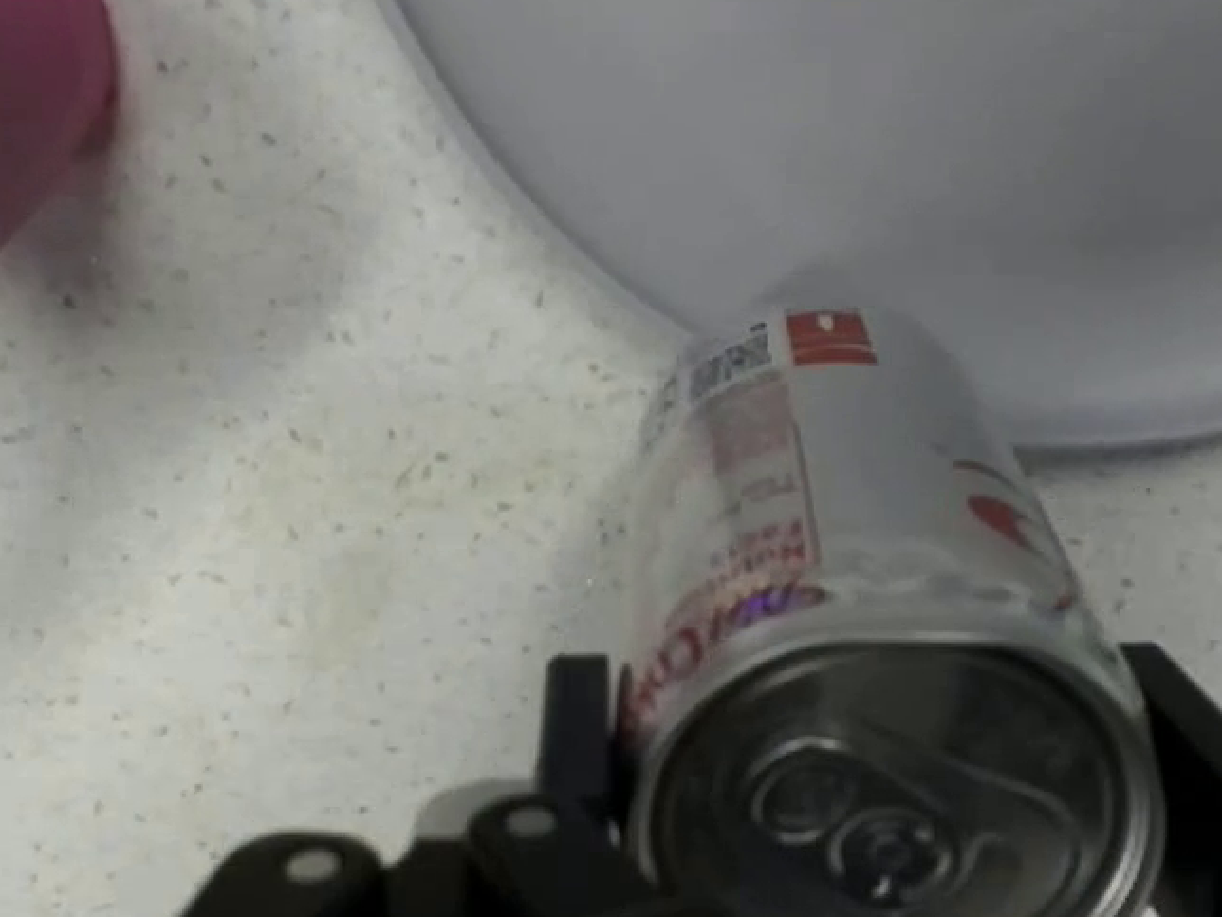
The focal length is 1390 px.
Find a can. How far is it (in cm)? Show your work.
Pixel: (887, 739)
Endpoints: (631, 802), (1070, 568)
Apparent size = sqrt((1070 - 631)**2 + (802 - 568)**2) = 497 px
Physical size ~ 5.4 cm
Depth = focal length * physical size / apparent size = 1390 * 5.4 / 497 = 15.1 cm
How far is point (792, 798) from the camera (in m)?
0.15
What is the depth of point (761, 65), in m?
0.24
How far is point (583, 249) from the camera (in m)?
0.25
